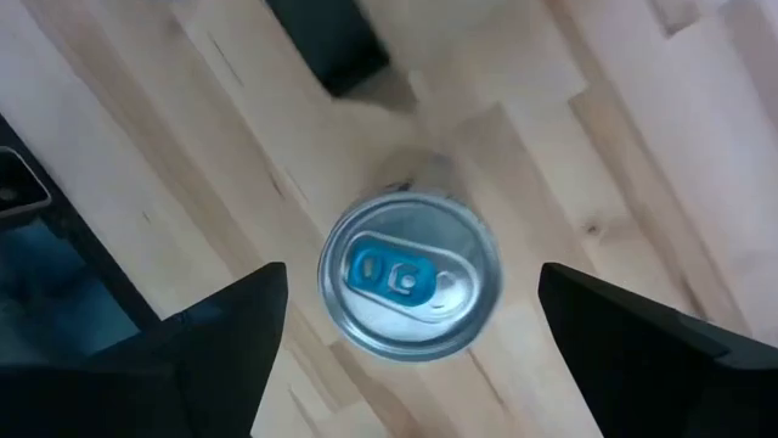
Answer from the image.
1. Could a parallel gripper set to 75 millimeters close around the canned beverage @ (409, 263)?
yes
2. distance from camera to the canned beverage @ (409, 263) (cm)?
11.4
